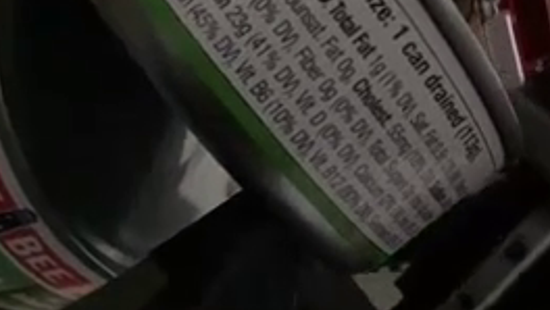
Prompt: Say the depth of the spot at pixel (63, 136). Report lengths in mm. Return JSON.
Response: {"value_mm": 114}

Prompt: Could you figure out which of the spot at pixel (53, 256) and the tilted can located at (307, 19) is farther away? Return JSON.
Response: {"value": "spot at pixel (53, 256)"}

Prompt: How do the spot at pixel (9, 192) and the spot at pixel (253, 281) compare, which is closer to the camera? Return JSON.
Response: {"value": "spot at pixel (253, 281)"}

Prompt: Report the depth value at the spot at pixel (405, 92). Report lengths in mm. Return JSON.
Response: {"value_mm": 84}

Prompt: Depth estimate for the spot at pixel (38, 102), please. Report lengths in mm. Return JSON.
Response: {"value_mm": 111}

Prompt: How far is the spot at pixel (180, 177) from where the picture was taken? Report lengths in mm. Return JSON.
Response: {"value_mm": 132}

